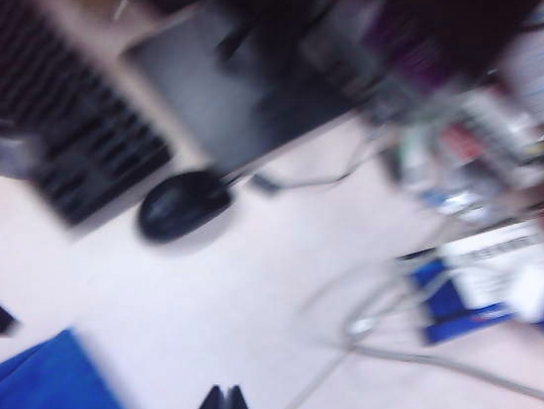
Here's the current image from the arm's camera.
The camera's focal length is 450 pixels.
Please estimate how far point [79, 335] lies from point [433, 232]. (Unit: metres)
0.404 metres

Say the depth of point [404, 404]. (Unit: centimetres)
44.2 centimetres

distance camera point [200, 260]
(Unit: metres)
0.476 metres

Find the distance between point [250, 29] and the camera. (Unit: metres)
0.582 metres

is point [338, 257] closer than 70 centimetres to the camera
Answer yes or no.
Yes

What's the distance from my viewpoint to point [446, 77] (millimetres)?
505 millimetres

